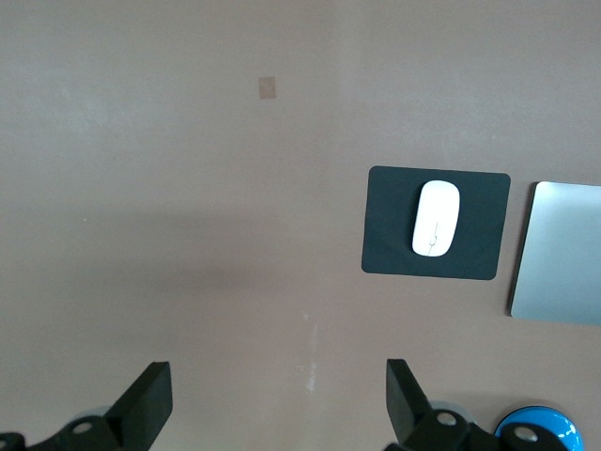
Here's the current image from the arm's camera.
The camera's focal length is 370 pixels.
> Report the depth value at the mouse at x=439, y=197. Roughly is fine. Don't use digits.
Fifty-one centimetres.
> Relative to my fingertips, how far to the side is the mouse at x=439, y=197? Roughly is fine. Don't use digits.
Right by twenty centimetres.
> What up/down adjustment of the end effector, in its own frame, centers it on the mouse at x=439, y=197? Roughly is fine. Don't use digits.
Up by eight centimetres.
